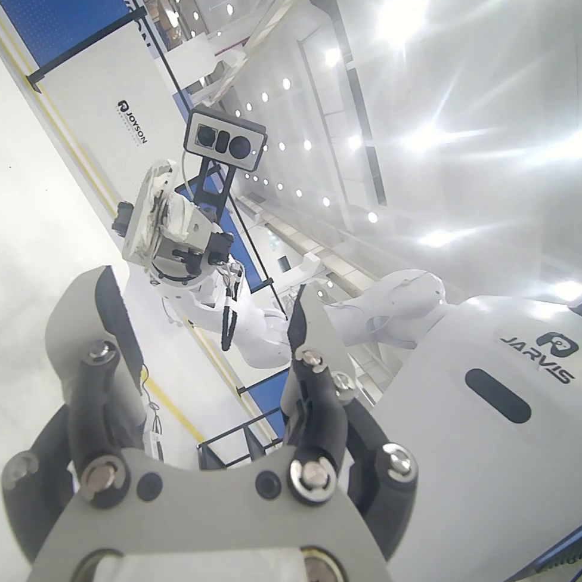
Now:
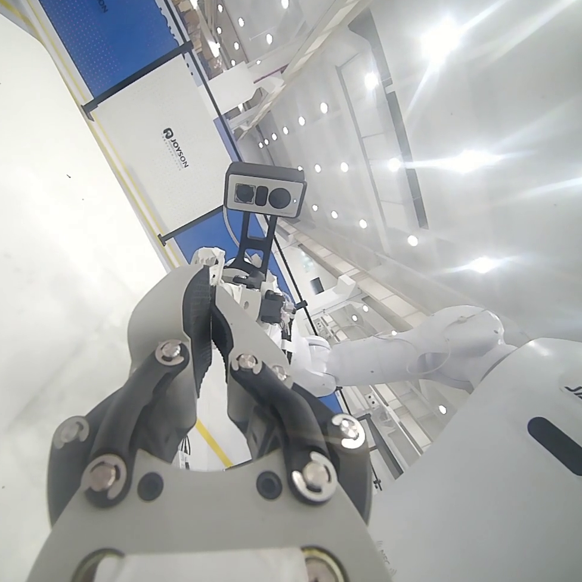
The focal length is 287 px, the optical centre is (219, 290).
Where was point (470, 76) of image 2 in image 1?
[427, 53]
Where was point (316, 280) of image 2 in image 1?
[283, 259]
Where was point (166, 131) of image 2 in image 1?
[121, 103]
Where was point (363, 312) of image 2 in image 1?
[328, 288]
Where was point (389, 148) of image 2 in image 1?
[349, 125]
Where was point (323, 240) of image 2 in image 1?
[289, 219]
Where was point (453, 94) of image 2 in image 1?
[410, 71]
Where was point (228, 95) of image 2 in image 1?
[188, 68]
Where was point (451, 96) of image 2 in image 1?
[408, 73]
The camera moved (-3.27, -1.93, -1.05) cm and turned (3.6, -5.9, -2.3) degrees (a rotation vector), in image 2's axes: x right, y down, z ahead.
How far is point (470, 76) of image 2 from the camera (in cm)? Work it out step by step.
Same point in image 1: (427, 53)
Lens distortion: too large to triangulate
Depth ≈ 305.3 cm
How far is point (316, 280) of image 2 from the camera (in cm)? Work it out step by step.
Same point in image 1: (283, 259)
Lens distortion: small
Corrected for the turn = (283, 259) rotated by (-3.6, 5.9, 2.3) degrees = (315, 280)
Shift in x = 315 − 316 = -1 px, too small to triangulate
Depth ≈ 682.2 cm
